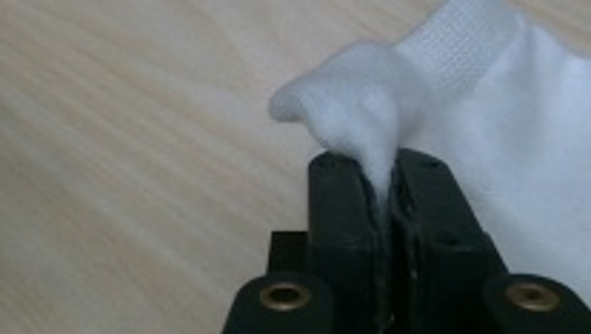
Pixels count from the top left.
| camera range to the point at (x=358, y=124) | 10.8 cm. |
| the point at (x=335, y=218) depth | 8.3 cm. |
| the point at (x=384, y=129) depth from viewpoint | 10.8 cm. |
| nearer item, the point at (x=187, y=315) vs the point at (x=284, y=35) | The point at (x=187, y=315). |
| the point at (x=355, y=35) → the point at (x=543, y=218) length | 7.1 cm. |
